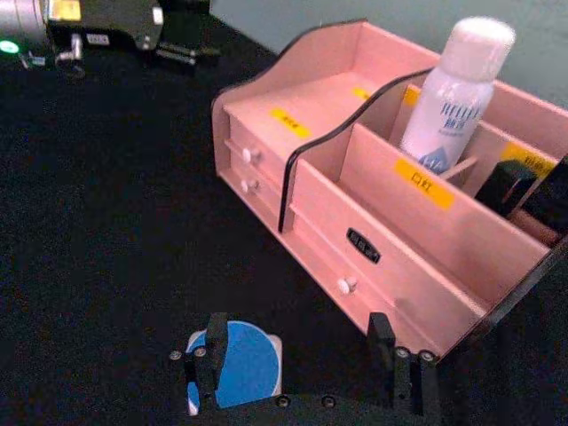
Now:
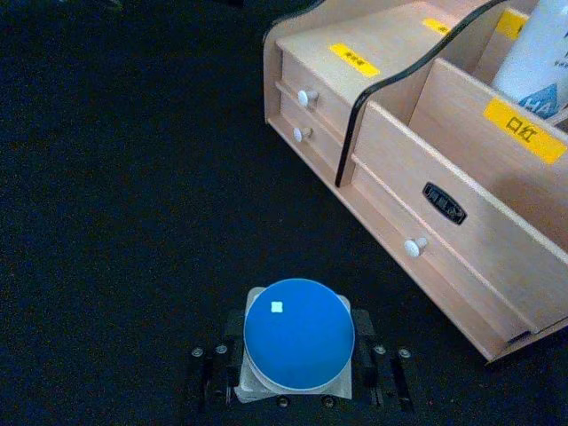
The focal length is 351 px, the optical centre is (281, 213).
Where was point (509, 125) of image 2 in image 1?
[413, 179]
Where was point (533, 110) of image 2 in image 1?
[430, 167]
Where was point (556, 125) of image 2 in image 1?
[447, 179]
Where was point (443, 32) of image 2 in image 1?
[364, 100]
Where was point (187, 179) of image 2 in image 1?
[141, 229]
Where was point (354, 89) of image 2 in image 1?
[288, 148]
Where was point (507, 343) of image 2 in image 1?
hidden
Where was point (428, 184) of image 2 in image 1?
[349, 229]
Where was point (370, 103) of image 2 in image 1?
[300, 161]
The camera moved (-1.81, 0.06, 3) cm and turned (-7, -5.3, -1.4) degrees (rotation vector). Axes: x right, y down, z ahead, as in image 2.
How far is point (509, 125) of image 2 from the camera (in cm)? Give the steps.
Match in image 1: (413, 179)
Lens distortion: small
With the camera's turn undone = (413, 179) rotated by (7, 5.3, 1.4) degrees = (456, 136)
Parallax in x = 456 − 509 = -53 px
Pixels from centre = 456 − 281 = 175 px
Depth = (focal length × move right − pixels from centre × move ahead) ÷ parallax = (351 × (-1.81) − 175 × 3) ÷ (-53) = (-635.31 − 525) ÷ (-53) = -1160.31 ÷ (-53) = 21.9 cm
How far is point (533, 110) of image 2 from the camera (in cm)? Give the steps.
Match in image 1: (430, 167)
Lens distortion: small
With the camera's turn undone = (430, 167) rotated by (7, 5.3, 1.4) degrees = (476, 124)
Parallax in x = 476 − 533 = -57 px
Pixels from centre = 476 − 281 = 195 px
Depth = (focal length × move right − pixels from centre × move ahead) ÷ parallax = (351 × (-1.81) − 195 × 3) ÷ (-57) = (-635.31 − 585) ÷ (-57) = -1220.31 ÷ (-57) = 21.4 cm
